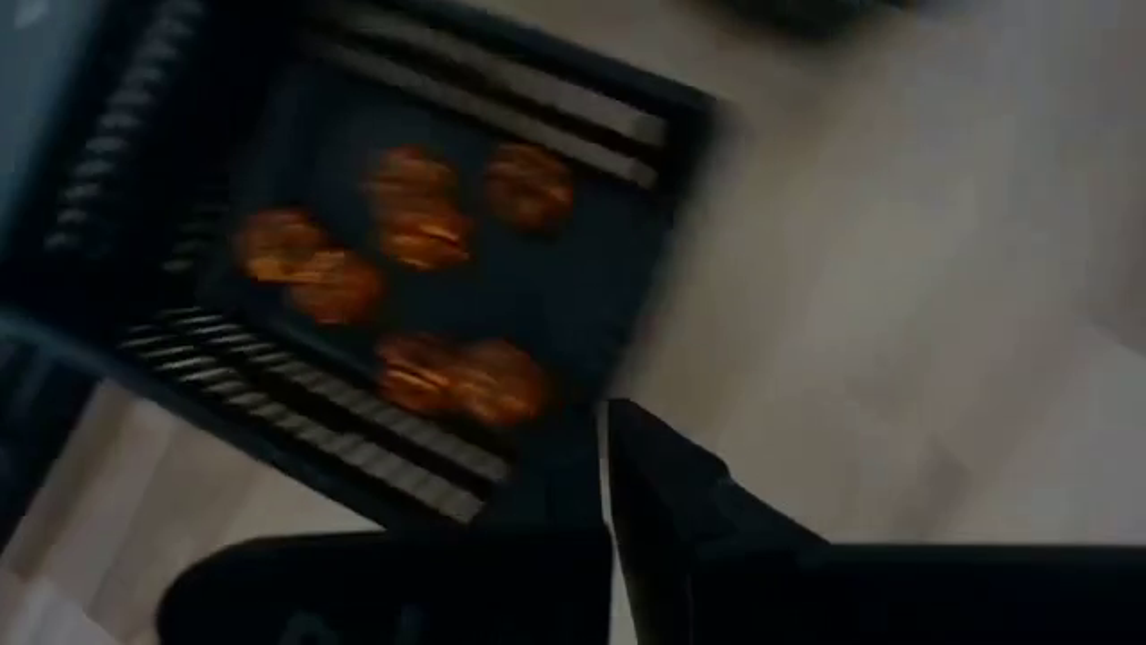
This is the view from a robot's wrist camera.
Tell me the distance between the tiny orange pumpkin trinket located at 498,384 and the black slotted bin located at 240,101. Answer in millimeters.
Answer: 115 millimeters or so.
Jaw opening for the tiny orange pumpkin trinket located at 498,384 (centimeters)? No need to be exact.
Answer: Something like 3 centimeters.
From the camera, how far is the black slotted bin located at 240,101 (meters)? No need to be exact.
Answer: The black slotted bin located at 240,101 sits about 0.17 meters away.
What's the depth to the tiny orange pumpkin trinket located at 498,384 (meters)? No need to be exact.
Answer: Maybe 0.17 meters.
